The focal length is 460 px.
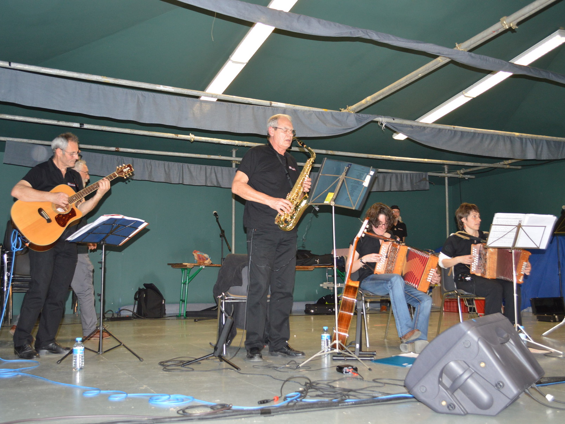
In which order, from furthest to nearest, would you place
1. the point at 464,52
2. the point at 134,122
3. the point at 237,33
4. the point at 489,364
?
the point at 134,122
the point at 237,33
the point at 464,52
the point at 489,364

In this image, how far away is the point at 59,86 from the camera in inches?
166

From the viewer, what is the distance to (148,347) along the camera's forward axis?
4.44m

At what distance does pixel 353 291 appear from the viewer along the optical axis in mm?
4203

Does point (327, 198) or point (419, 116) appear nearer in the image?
point (327, 198)

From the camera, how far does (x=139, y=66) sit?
560cm

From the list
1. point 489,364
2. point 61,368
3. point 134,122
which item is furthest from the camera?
point 134,122

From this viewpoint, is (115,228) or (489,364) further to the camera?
(115,228)

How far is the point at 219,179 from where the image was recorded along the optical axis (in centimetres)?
849

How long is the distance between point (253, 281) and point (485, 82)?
5.10 m

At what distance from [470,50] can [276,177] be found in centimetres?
360

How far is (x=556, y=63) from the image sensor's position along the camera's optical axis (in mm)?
7117

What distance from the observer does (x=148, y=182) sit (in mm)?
9119

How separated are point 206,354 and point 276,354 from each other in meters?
0.64

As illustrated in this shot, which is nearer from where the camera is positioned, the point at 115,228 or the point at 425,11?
the point at 115,228

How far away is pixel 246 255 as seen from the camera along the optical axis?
4.40 metres

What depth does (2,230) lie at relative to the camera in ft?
26.6

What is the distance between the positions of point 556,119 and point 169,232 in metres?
7.36

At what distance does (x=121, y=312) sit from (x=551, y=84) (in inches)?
328

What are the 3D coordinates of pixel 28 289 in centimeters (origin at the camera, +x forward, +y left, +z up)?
(377, 208, -64)

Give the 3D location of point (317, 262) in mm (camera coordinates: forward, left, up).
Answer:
(8902, -681, -982)

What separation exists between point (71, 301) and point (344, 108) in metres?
5.92

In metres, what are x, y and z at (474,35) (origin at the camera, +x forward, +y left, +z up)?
(6.09, -2.52, 2.32)
